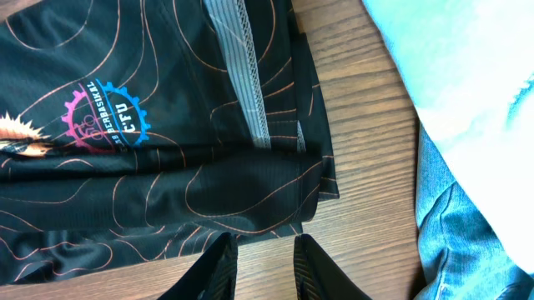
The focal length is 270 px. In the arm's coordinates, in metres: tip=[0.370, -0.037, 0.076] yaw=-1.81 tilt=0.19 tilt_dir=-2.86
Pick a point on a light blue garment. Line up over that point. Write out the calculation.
Light blue garment: at (471, 272)
Spot straight below the gripper: (254, 149)
Offset right in the image ≈ 0.159 m
Offset up in the image ≈ -0.105 m
Image right, in the arm's axes = (cos(yaw), sin(yaw)) = (cos(-1.81), sin(-1.81)) = (-0.237, -0.972)
Image up, in the arm's axes = (-sin(yaw), cos(yaw)) = (0.972, -0.237)
Move = offset right · image right + offset up · image up = 0.159 · (-0.237, -0.972) + (-0.105) · (0.972, -0.237) = (-0.140, -0.130) m
Target = tip + move = (0.370, -0.037) + (-0.140, -0.130) = (0.230, -0.167) m
Length of the move = √((-0.140)² + (-0.130)²) = 0.191 m
Lined up already (within 0.02 m)? 0.191 ≥ 0.02, so no
